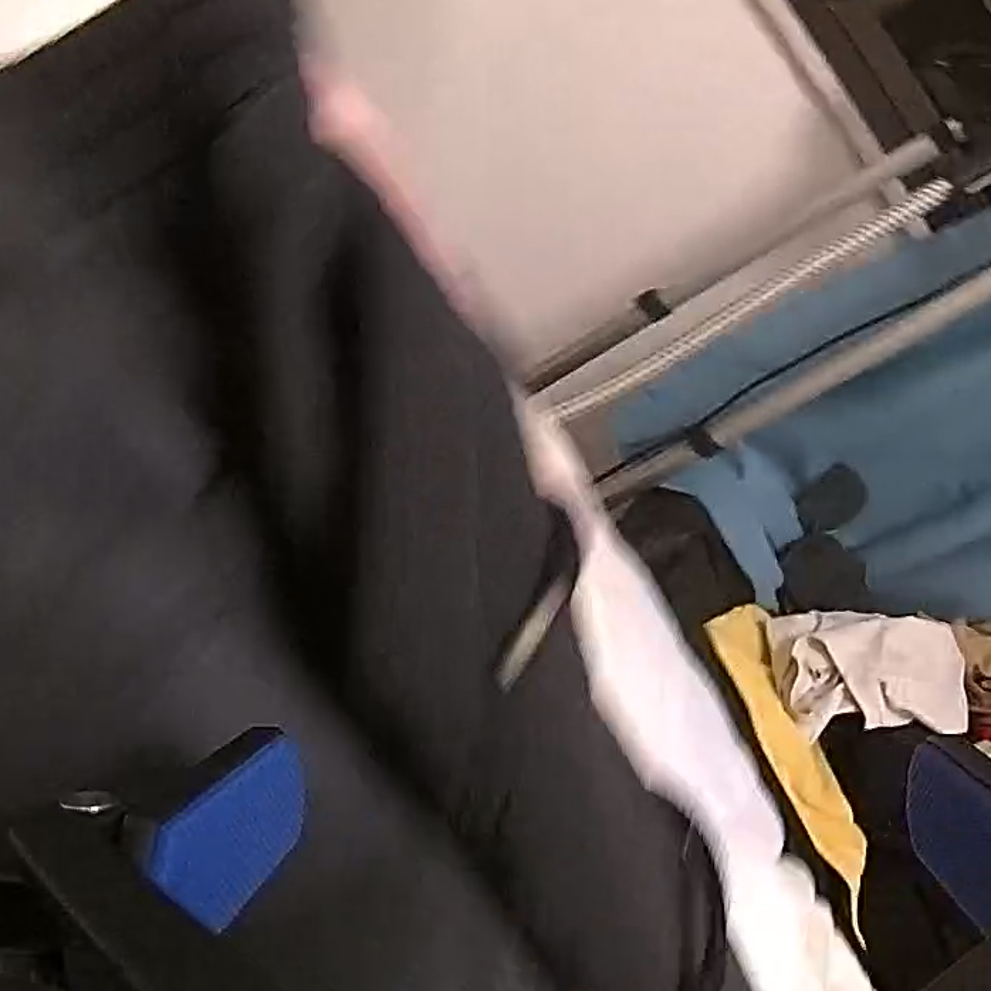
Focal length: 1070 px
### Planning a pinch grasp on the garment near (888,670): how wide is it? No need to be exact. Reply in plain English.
That'd be about 124 mm.

